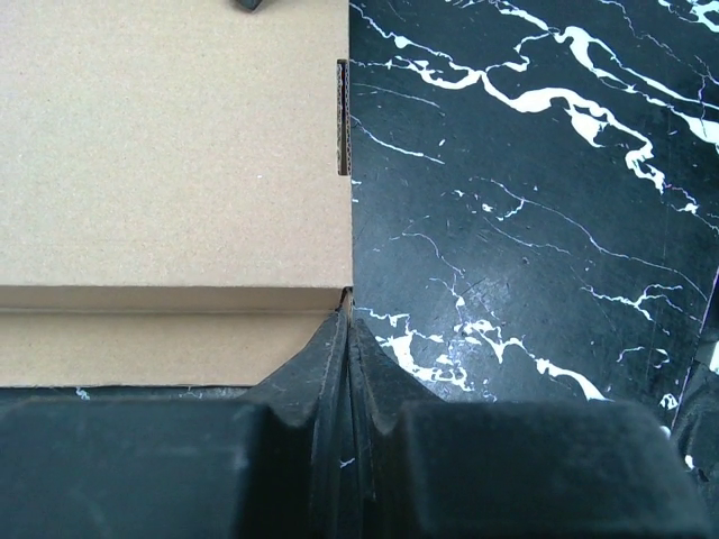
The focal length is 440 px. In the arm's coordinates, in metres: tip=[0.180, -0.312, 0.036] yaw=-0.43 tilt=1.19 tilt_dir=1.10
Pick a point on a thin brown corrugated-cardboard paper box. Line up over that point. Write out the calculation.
Thin brown corrugated-cardboard paper box: pixel (175, 230)
Going straight down, the gripper lands at: (341, 338)
Gap right in the image: about -0.057 m
Gap up in the image: about 0.029 m
Image right, in the arm's axes = (cos(yaw), sin(yaw)) = (cos(-0.43), sin(-0.43)) = (0.909, -0.417)
Image up, in the arm's axes = (-sin(yaw), cos(yaw)) = (0.417, 0.909)
Move = gap right * image right + gap up * image up = -0.057 * (0.909, -0.417) + 0.029 * (0.417, 0.909) = (-0.040, 0.050) m
New position = tip + move = (0.180, -0.312) + (-0.040, 0.050) = (0.140, -0.262) m
Distance to move = sqrt((-0.040)^2 + 0.050^2) = 0.064 m
Lined up to begin with (within 0.02 m)? 0.064 >= 0.02, so no
